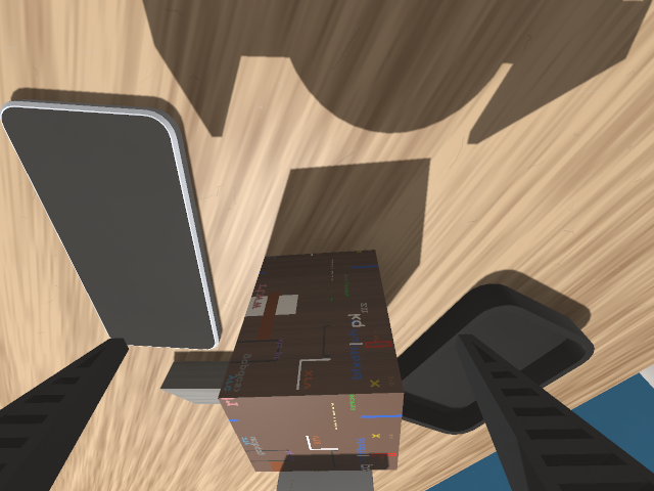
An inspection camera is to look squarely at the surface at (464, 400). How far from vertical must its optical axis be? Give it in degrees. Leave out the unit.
1
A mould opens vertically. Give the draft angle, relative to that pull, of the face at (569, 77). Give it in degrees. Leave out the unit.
90
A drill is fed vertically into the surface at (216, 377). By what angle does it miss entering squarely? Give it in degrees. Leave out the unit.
90
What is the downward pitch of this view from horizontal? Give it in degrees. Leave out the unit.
57
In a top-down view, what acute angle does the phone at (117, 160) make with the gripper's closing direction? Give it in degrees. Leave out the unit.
87
